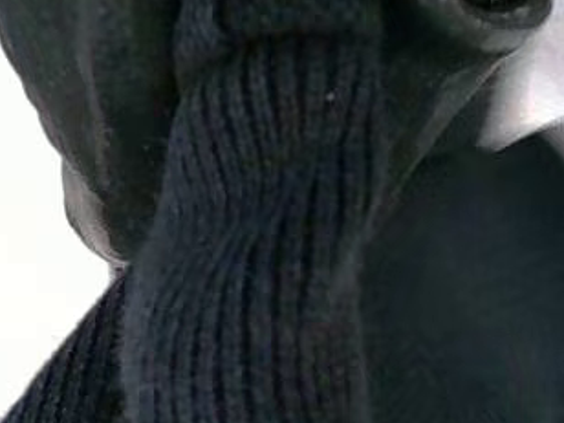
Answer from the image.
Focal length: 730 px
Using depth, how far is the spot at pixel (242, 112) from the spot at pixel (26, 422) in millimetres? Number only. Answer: 41
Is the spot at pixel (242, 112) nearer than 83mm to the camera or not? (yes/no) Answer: yes
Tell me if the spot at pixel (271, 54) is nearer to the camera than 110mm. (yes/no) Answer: yes
